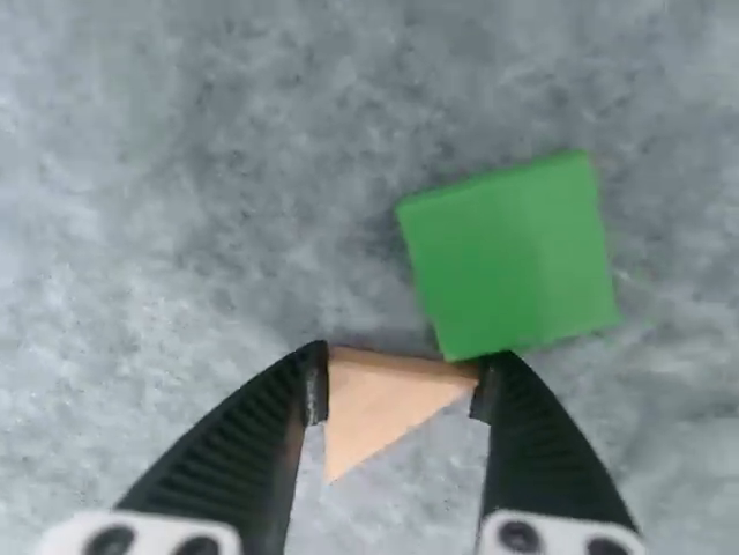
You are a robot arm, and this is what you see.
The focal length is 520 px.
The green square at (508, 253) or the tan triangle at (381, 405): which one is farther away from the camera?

the tan triangle

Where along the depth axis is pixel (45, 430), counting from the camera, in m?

0.130m

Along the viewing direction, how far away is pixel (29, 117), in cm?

10.1cm

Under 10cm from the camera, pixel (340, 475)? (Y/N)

N

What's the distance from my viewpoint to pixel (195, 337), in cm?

11.5cm

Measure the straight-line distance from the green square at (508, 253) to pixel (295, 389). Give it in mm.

51mm

